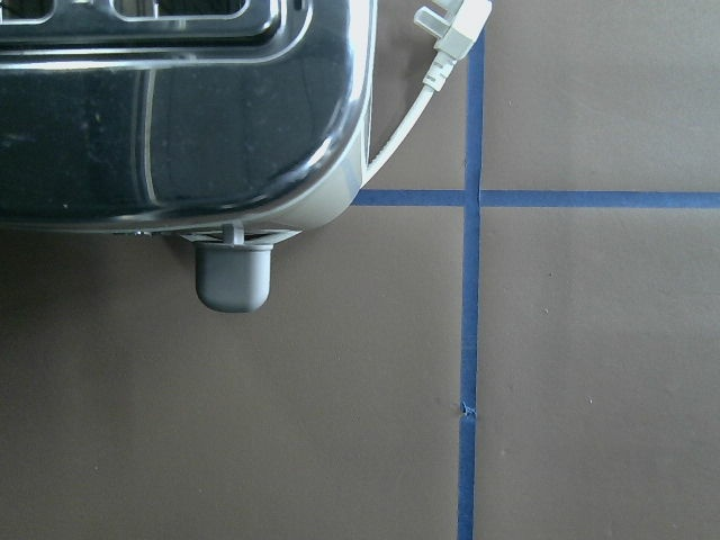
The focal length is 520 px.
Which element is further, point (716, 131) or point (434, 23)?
point (716, 131)

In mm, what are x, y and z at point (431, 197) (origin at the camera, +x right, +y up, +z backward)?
(44, 47, -325)

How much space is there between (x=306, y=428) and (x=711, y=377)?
0.259 meters

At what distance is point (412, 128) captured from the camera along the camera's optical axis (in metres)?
0.323

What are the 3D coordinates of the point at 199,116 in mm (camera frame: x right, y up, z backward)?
(-43, 42, -140)

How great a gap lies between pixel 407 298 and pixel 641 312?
0.482 ft

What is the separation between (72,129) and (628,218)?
30.5 centimetres

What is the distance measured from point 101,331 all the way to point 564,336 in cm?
29.3

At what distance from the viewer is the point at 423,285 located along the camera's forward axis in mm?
328

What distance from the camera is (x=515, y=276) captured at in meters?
0.327

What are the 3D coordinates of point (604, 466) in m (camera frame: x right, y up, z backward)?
(0.156, -0.124, -0.333)

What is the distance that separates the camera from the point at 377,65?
32.0 cm

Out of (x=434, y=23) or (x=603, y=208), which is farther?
(x=603, y=208)

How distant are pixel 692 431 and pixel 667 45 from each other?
0.242 metres

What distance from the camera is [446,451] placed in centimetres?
33.4

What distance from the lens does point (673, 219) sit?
324mm

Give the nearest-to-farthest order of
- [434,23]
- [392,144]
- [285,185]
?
[285,185] → [434,23] → [392,144]

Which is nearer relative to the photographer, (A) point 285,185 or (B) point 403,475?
(A) point 285,185

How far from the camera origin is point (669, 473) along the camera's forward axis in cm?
33.3

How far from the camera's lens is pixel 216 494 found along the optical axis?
336mm

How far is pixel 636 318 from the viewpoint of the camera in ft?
1.075

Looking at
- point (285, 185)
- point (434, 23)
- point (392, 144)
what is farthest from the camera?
point (392, 144)

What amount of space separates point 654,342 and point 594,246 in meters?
0.072
